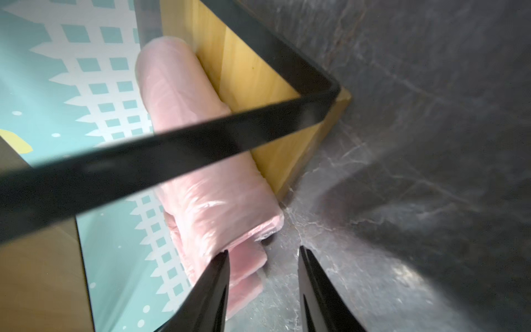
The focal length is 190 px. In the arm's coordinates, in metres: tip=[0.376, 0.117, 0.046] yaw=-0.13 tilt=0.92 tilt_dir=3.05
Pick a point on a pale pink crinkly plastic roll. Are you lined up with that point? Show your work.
Pale pink crinkly plastic roll: pixel (224, 212)
Spot straight below the gripper: (312, 228)
Error right in the image ≈ -0.020 m
Error up in the image ≈ 0.024 m
Image right, in the arm's axes = (cos(yaw), sin(yaw)) = (cos(-0.13), sin(-0.13)) = (0.992, -0.130)
Image up, in the arm's axes = (-sin(yaw), cos(yaw)) = (0.130, 0.992)
Move = error right · image right + error up · image up = -0.020 · (0.992, -0.130) + 0.024 · (0.130, 0.992) = (-0.017, 0.026) m
New position = tip + move = (0.376, 0.117) + (-0.017, 0.026) = (0.359, 0.143) m
Distance to move = √((-0.017)² + 0.026²) = 0.031 m
Lined up (within 0.02 m)? 0.031 ≥ 0.02, so no
